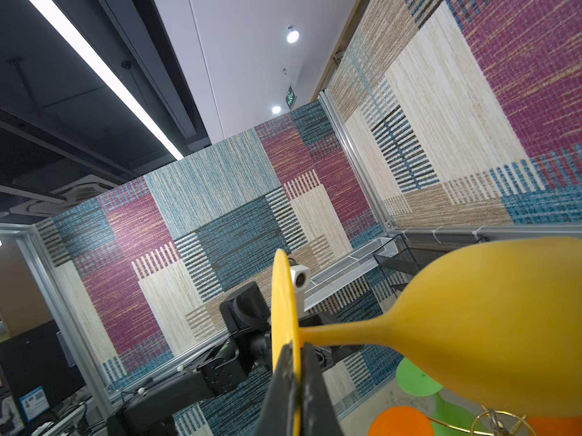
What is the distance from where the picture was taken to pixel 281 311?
0.113 meters

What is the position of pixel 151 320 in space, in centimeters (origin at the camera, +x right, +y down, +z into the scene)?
(-42.8, 29.5, 76.8)

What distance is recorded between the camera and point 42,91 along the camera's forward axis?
8.118ft

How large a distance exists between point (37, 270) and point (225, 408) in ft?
2.190

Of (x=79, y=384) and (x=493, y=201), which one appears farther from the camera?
(x=79, y=384)

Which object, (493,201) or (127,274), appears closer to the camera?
(493,201)

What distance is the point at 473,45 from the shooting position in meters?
0.413

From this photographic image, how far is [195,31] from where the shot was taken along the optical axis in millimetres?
1780

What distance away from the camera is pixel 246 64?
2.368 m

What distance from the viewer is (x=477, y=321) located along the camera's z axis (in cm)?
10.4

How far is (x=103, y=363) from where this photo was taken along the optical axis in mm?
738

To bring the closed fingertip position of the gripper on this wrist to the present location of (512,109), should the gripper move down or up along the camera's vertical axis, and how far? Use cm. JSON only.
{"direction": "up", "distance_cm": 22.4}

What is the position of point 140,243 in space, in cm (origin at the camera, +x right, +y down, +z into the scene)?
(-46.5, 7.4, 77.3)

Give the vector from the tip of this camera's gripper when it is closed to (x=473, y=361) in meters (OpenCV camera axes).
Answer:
(0.077, 0.008, 0.009)

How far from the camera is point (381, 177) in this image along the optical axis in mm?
839

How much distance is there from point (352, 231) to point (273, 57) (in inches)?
89.23

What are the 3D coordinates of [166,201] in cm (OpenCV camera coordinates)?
(-39.7, -5.0, 79.2)

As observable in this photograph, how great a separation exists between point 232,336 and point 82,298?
626 millimetres

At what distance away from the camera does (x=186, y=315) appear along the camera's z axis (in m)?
0.788

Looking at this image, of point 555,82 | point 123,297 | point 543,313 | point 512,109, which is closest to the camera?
point 543,313

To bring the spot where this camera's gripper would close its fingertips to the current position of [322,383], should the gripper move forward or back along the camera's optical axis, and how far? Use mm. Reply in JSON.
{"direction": "back", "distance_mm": 23}

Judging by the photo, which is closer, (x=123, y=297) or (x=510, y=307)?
(x=510, y=307)

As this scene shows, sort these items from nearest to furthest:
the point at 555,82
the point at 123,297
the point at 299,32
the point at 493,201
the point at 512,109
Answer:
the point at 555,82 → the point at 512,109 → the point at 493,201 → the point at 123,297 → the point at 299,32

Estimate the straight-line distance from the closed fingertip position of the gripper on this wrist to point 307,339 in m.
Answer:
0.014

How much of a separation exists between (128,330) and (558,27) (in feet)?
3.623

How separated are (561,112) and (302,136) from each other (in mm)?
662

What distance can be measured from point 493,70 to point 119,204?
0.961 m
